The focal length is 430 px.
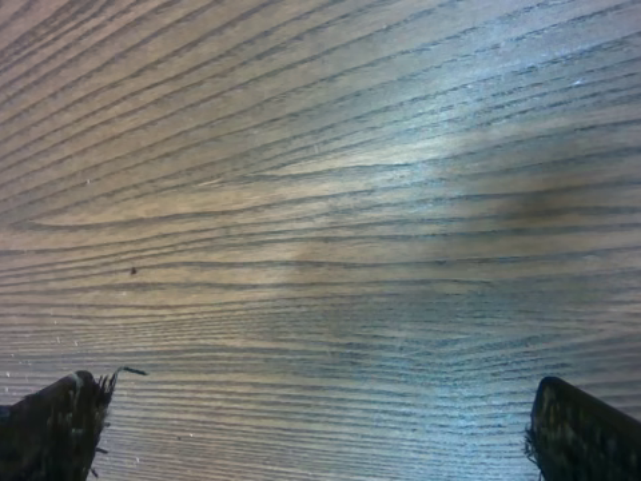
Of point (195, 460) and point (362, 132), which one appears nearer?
point (362, 132)

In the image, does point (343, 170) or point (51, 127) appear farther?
point (51, 127)

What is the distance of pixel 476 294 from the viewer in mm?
155

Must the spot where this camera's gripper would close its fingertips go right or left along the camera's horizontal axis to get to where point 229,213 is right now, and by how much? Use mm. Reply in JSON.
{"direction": "left", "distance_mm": 39}

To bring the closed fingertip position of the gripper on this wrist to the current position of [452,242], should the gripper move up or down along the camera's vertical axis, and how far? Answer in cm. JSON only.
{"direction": "up", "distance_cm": 3.4}

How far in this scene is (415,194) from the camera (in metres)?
0.156

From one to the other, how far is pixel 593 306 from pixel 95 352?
0.229 metres

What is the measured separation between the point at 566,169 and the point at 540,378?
0.073m

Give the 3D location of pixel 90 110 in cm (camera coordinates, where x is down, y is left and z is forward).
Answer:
(-6.1, 10.7, 20.1)

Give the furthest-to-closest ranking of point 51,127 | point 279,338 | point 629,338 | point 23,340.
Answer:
1. point 23,340
2. point 51,127
3. point 279,338
4. point 629,338

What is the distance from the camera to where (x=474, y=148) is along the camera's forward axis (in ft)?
0.479

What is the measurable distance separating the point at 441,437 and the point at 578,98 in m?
0.131

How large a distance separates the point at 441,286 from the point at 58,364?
21.3 centimetres

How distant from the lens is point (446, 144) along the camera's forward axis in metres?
0.149

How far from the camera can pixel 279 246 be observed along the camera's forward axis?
0.586 feet

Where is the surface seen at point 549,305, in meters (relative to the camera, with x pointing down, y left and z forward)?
(0.022, -0.078, 0.147)

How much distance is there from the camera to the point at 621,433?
0.068m

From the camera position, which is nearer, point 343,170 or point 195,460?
point 343,170

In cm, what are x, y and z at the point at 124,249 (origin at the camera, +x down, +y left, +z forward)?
(0.4, 9.4, 20.8)

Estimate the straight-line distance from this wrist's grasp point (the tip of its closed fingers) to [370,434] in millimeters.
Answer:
99

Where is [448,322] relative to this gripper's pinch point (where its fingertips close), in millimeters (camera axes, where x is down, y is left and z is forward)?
(-4, -47, 65)

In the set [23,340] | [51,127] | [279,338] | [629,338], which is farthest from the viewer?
[23,340]

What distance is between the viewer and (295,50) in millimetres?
162

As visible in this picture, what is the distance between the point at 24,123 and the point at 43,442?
0.196 meters

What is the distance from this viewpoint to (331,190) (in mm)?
167

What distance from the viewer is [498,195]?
0.146 m

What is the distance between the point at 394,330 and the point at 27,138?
0.203 metres
